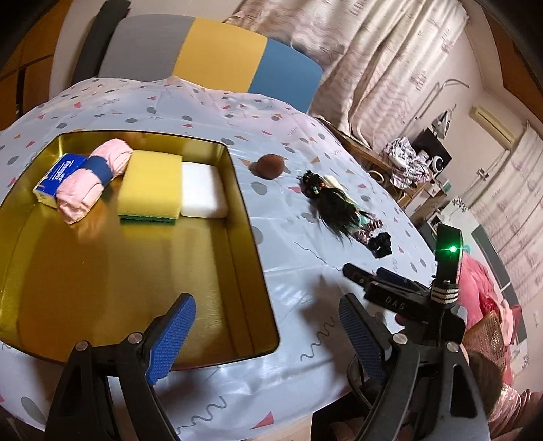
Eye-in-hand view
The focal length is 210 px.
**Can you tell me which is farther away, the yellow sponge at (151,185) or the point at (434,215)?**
point at (434,215)

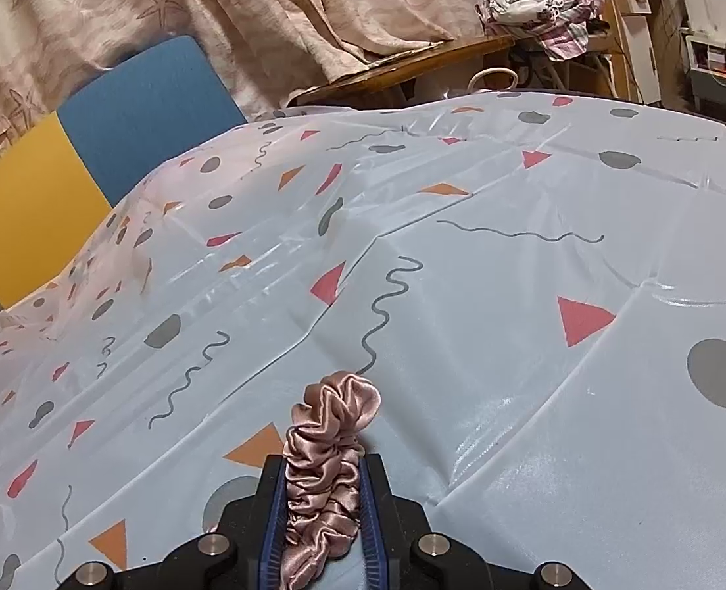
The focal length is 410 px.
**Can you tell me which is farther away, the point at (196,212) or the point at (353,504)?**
point at (196,212)

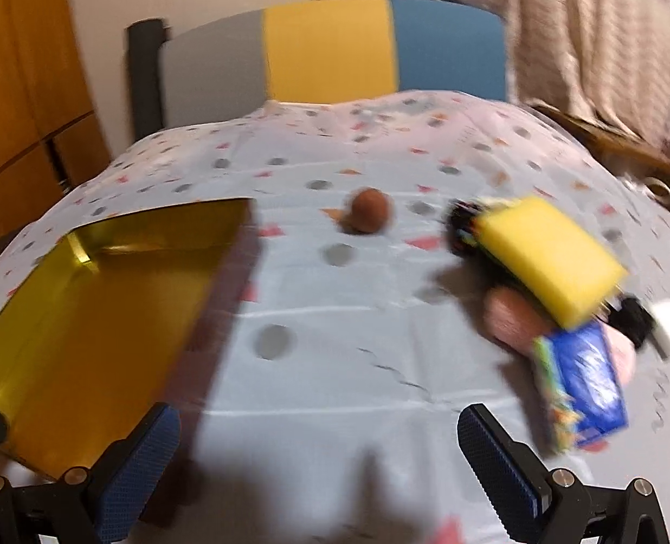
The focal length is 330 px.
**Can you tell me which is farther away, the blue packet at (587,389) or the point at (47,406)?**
point at (47,406)

